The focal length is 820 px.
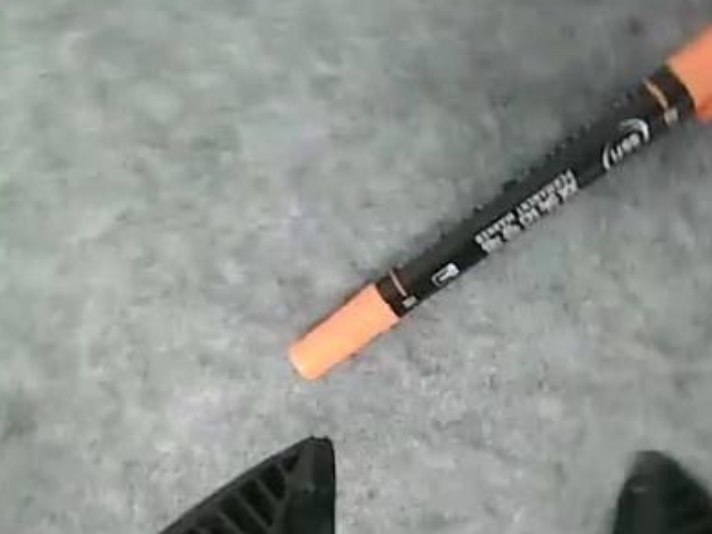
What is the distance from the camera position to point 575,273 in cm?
18.2

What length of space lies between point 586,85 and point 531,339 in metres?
0.06

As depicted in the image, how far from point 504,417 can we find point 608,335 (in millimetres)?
30

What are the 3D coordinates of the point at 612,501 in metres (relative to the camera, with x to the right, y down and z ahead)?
(0.059, 0.054, 0.183)

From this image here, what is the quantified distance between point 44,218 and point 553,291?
0.12 m

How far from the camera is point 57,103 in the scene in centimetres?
20.2

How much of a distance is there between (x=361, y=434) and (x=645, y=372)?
67 mm

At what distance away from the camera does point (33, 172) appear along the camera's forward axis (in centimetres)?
20.4

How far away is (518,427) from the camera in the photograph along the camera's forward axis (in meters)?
0.19

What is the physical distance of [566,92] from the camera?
0.18 m

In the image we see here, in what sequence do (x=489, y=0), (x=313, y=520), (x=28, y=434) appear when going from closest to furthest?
(x=313, y=520) < (x=489, y=0) < (x=28, y=434)

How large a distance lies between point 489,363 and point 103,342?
9.3cm

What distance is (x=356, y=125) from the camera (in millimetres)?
190

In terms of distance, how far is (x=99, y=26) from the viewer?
7.86 inches

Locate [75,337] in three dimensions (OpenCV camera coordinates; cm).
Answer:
(-6.8, 1.7, 20.4)

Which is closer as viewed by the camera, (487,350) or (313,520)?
(313,520)

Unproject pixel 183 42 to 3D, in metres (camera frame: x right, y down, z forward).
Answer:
(-0.039, -0.051, 0.196)

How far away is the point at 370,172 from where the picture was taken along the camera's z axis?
0.622 ft

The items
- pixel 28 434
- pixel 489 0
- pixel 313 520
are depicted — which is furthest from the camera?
pixel 28 434

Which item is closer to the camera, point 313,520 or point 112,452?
point 313,520

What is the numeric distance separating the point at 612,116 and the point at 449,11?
0.141ft

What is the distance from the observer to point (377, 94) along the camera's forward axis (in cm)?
18.9
